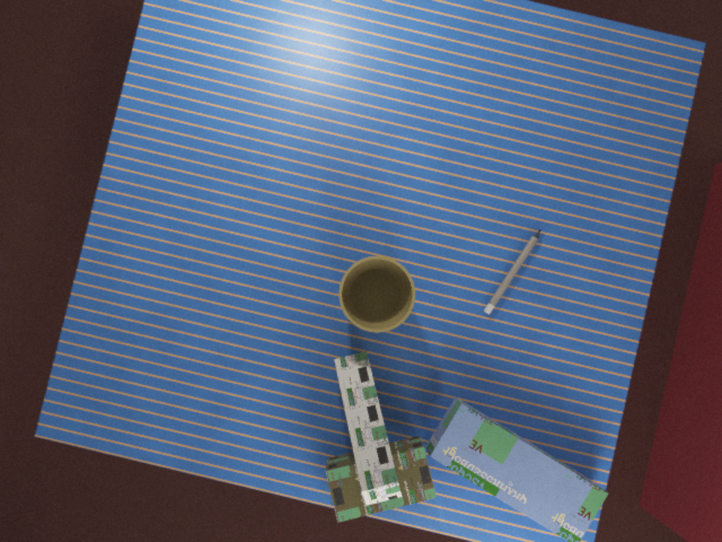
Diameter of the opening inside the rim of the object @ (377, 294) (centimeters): 9.1 centimeters
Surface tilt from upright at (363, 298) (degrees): 90°
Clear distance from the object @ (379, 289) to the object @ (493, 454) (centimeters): 13.3 centimeters
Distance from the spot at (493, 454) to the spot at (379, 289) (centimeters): 26.9 centimeters
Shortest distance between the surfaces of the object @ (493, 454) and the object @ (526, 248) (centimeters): 12.4 centimeters
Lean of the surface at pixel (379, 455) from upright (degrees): 53°
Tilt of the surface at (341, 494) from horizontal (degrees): 0°
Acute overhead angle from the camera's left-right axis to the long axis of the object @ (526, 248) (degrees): 57°
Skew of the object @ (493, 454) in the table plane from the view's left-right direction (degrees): 31°
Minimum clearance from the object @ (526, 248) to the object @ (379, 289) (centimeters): 11.2 centimeters
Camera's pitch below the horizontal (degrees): 88°
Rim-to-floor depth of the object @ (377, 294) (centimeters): 7.8 centimeters
